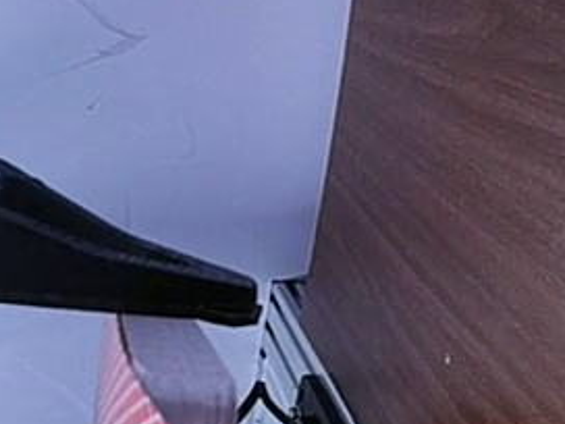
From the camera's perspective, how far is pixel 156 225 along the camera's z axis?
0.572 m

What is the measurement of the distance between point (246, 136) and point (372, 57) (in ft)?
0.469

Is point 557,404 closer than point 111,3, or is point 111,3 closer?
point 557,404

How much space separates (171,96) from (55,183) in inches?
4.54

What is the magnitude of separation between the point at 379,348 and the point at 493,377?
0.409 feet

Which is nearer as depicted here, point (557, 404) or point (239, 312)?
point (239, 312)

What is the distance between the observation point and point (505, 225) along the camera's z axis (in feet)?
1.043

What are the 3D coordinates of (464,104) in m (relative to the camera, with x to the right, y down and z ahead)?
(0.094, -0.055, 0.353)

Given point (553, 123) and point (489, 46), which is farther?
point (489, 46)

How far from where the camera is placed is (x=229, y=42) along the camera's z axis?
0.518 metres

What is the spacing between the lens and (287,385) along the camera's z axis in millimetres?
588

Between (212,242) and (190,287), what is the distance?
463mm

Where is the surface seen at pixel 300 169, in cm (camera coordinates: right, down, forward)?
(1.4, -3.5, 57.8)

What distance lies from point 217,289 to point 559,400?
7.88 inches

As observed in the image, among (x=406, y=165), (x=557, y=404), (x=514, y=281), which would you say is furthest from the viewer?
(x=406, y=165)

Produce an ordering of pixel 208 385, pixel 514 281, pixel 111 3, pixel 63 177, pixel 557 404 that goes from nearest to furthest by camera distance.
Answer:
pixel 208 385 → pixel 557 404 → pixel 514 281 → pixel 111 3 → pixel 63 177

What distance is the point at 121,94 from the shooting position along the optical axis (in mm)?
520

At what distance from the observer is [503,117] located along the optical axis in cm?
31.9

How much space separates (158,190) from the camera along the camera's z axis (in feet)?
1.834

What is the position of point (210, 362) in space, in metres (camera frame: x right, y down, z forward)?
(-0.011, 0.023, 0.107)

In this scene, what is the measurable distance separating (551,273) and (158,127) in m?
0.339

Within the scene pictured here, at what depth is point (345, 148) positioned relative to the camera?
19.52 inches

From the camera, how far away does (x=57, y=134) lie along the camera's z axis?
521 millimetres
